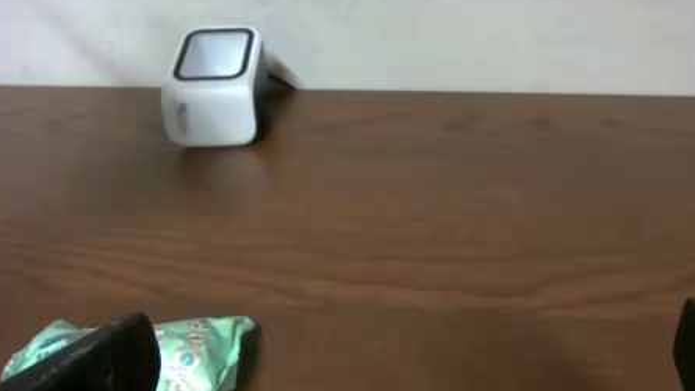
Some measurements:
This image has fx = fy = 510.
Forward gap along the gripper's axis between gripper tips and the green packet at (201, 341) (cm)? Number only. 12.4
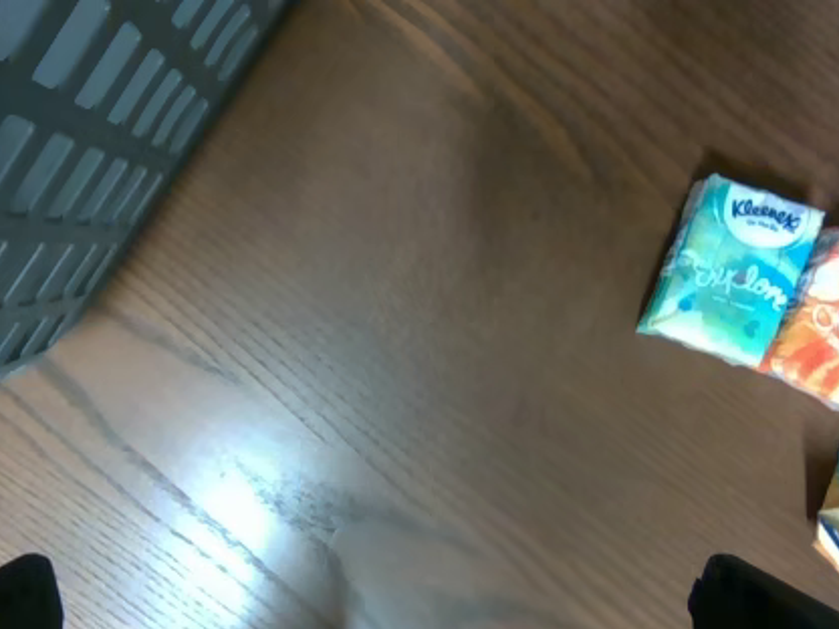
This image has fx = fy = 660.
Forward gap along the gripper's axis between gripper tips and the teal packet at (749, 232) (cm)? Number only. 20.7
